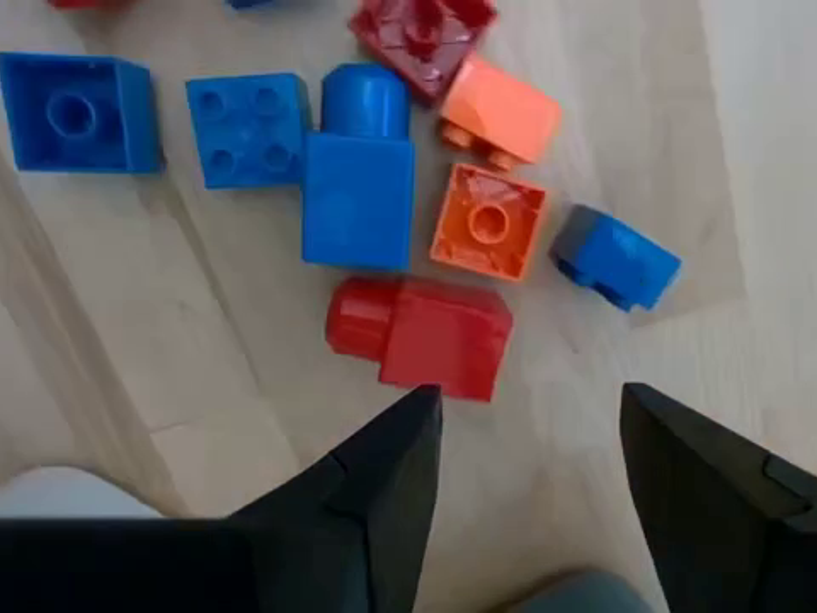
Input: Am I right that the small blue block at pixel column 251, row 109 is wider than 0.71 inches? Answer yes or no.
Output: Yes
